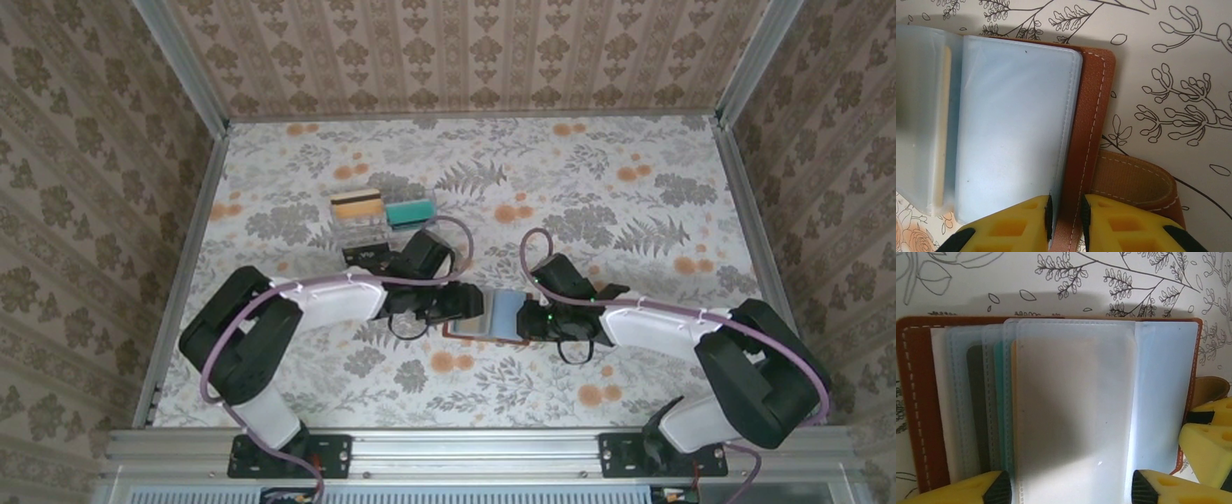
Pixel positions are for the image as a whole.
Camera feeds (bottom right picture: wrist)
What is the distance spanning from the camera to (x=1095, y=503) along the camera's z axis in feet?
0.37

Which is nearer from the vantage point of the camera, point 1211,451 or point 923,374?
point 923,374

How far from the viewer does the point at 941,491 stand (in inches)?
2.87

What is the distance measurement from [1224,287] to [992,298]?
16.5 centimetres

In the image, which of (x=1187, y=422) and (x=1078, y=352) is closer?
(x=1078, y=352)

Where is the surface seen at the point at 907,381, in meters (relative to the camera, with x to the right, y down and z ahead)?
(-0.048, 0.001, 0.079)

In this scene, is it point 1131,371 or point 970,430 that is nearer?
point 970,430

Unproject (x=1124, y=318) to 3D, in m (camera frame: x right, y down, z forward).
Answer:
(0.030, -0.029, 0.126)

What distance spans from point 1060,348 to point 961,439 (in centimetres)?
4.6

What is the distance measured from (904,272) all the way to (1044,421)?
2.49 inches

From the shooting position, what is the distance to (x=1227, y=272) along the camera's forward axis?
0.577 ft

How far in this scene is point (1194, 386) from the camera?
0.542 ft

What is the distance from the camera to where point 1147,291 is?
0.13 metres

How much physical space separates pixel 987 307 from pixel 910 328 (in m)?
0.03

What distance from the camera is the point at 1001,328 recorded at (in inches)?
3.34

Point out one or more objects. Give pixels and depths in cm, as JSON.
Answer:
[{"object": "cover", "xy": [913, 401], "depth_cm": 8.0}]

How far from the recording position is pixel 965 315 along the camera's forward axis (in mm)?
87

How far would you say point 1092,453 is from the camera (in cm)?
10.6
